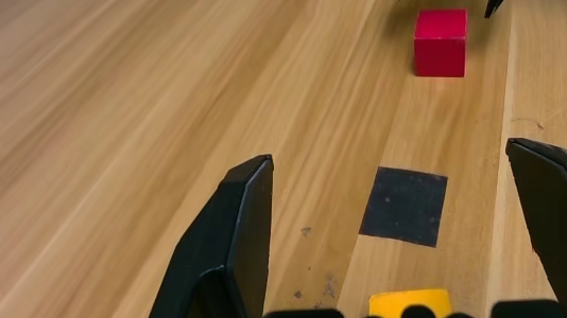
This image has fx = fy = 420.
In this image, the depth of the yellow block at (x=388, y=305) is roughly 7.8 inches.
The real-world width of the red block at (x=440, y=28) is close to 1.5 inches.
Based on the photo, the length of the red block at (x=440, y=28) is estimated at 2.2 inches.
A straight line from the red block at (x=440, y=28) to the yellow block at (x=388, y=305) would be 8.9 inches long.
